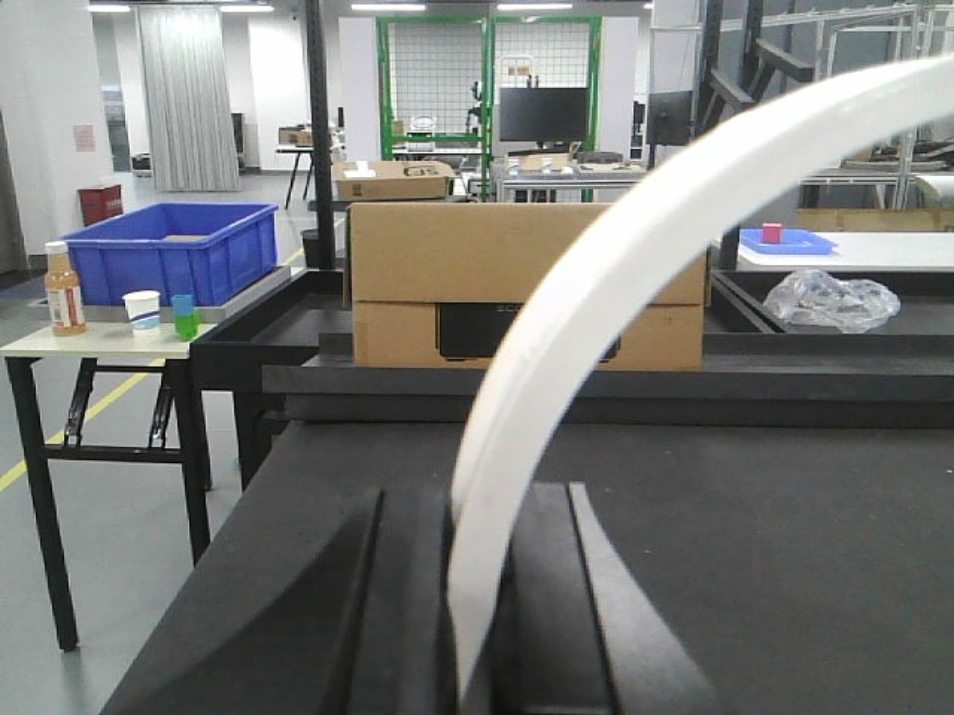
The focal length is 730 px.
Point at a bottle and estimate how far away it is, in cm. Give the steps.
Pixel: (63, 289)
Opposite edges: (56, 242), (70, 335)
Span in the image = sqrt((70 - 56)^2 + (335 - 242)^2) = 94 px
Real span ≈ 17.8 cm
Distance = focal length * real span / span in the image = 730 * 17.8 / 94 = 138.2 cm
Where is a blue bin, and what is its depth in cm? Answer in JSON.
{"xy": [170, 248], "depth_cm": 145.0}
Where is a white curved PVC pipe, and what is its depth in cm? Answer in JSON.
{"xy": [626, 252], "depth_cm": 7.6}
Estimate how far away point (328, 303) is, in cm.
176.3
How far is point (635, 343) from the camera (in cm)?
95.6
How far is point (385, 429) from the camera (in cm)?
96.2
